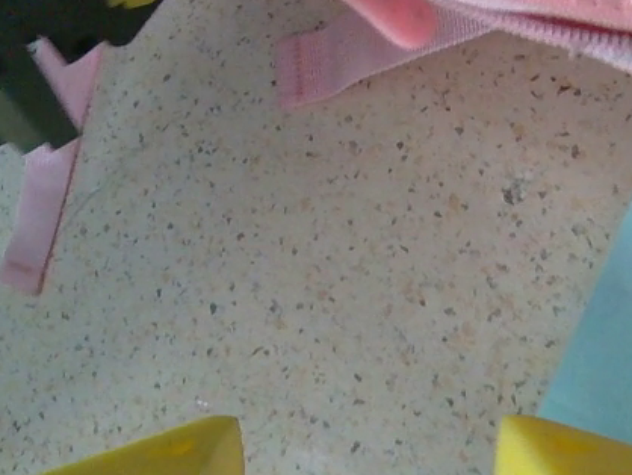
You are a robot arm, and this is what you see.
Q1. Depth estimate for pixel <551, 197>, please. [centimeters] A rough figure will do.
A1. about 16 cm

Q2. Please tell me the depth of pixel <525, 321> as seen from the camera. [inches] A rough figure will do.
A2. about 7 in

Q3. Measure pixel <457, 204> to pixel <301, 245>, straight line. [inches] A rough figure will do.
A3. about 2 in

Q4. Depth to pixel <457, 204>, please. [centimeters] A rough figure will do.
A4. about 18 cm

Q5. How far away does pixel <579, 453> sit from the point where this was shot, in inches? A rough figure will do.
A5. about 3 in

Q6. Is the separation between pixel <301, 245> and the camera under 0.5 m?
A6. yes

